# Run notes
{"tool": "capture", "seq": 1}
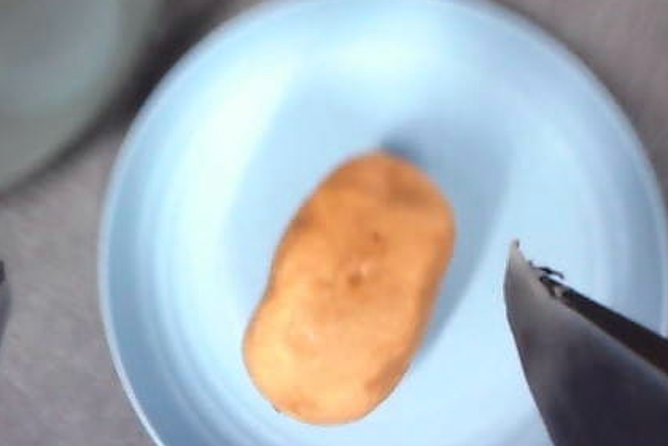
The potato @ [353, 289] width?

About 5.4 centimeters

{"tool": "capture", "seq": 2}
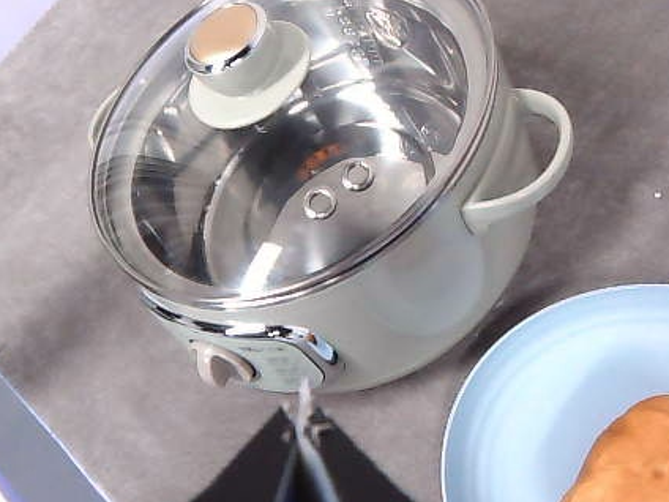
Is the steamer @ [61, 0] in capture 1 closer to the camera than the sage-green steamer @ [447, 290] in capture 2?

Yes

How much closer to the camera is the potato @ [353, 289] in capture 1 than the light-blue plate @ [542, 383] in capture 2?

16.1 centimeters

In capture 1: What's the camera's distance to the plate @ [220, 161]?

About 29.1 centimeters

